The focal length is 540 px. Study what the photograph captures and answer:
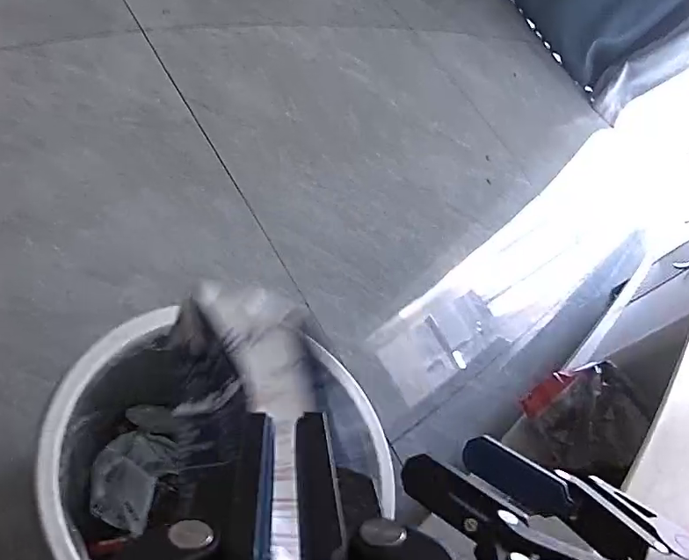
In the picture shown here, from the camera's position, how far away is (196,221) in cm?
71.8

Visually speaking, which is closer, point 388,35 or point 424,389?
point 424,389

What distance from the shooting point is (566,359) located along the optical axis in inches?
41.67

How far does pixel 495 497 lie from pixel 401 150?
3.076 feet

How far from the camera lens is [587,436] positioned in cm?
64.3

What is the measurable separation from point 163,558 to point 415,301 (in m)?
0.823

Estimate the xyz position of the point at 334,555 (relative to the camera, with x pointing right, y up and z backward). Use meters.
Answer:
(-0.001, -0.043, -0.077)

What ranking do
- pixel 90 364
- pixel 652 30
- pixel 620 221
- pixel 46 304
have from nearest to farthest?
1. pixel 90 364
2. pixel 46 304
3. pixel 620 221
4. pixel 652 30

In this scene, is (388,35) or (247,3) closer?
(247,3)

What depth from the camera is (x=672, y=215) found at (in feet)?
6.496

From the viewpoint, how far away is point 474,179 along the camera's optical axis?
115.5 centimetres

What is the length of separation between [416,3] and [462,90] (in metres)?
0.385

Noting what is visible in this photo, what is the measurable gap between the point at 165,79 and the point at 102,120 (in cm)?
15.4

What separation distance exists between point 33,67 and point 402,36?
0.953 metres

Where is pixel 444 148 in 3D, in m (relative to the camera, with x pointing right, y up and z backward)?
(0.222, 0.287, -1.147)

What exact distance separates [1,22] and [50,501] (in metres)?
0.805

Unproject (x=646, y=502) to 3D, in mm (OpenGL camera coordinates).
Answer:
(210, -148, -304)

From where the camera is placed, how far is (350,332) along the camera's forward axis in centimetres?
77.6

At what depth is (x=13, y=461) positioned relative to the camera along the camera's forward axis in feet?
1.495

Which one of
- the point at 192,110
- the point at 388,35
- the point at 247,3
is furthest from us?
the point at 388,35

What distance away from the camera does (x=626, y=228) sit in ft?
5.151

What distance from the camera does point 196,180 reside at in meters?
0.752

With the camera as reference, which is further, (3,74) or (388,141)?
(388,141)
